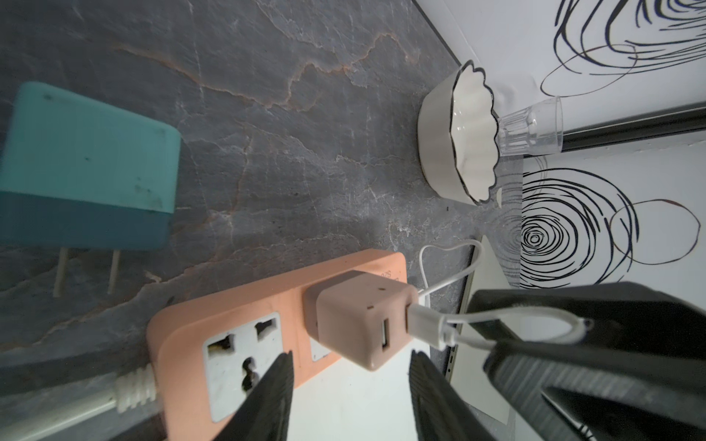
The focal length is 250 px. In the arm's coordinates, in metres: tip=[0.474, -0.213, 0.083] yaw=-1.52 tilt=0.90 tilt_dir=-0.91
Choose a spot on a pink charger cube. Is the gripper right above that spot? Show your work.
Pink charger cube: pixel (363, 317)
Going straight down, the gripper lands at: (290, 330)
Gap right in the picture ~ 0.006 m
Gap up in the picture ~ 0.016 m
Picture right, in the arm's axes = (cos(yaw), sin(yaw)) = (cos(-1.52), sin(-1.52)) = (0.051, -0.999)
Picture up, in the arm's axes = (-sin(yaw), cos(yaw)) = (0.999, 0.051)
Move = gap right * picture right + gap up * picture up = 0.006 * (0.051, -0.999) + 0.016 * (0.999, 0.051) = (0.016, -0.005) m
Goal = tip + move = (0.474, -0.213) + (0.016, -0.005) = (0.490, -0.218) m
Distance to move = sqrt(0.016**2 + (-0.005)**2) = 0.017 m
Lined up (within 0.02 m)? 0.017 < 0.02, so yes
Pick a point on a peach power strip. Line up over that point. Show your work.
Peach power strip: pixel (177, 336)
Going straight down, the gripper lands at: (290, 330)
Gap right in the picture ~ -0.047 m
Gap up in the picture ~ 0.011 m, after correcting for the viewing angle (in raw pixels, the point is below the landing spot)
Picture right, in the arm's axes = (cos(yaw), sin(yaw)) = (cos(-1.52), sin(-1.52)) = (0.051, -0.999)
Picture up, in the arm's axes = (-sin(yaw), cos(yaw)) = (0.999, 0.051)
Move = gap right * picture right + gap up * picture up = -0.047 * (0.051, -0.999) + 0.011 * (0.999, 0.051) = (0.009, 0.048) m
Goal = tip + move = (0.474, -0.213) + (0.009, 0.048) = (0.483, -0.165) m
Distance to move = sqrt(0.009**2 + 0.048**2) = 0.049 m
Already lined up (within 0.02 m)? 0.049 >= 0.02, so no
